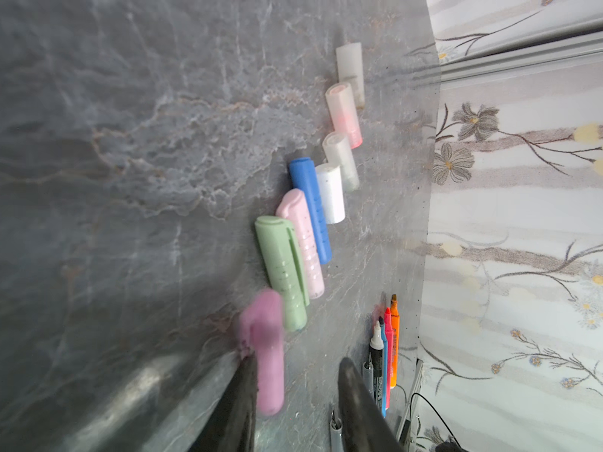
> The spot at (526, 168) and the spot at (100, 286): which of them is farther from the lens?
The spot at (526, 168)
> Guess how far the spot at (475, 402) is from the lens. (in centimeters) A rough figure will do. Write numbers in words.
Sixty-seven centimetres
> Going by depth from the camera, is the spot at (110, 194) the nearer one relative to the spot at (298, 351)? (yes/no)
Yes
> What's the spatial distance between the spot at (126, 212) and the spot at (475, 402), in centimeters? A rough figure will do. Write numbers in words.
Ninety centimetres
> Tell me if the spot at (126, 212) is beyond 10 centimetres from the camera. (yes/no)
No
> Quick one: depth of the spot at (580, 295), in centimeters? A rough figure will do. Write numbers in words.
Fifty-five centimetres
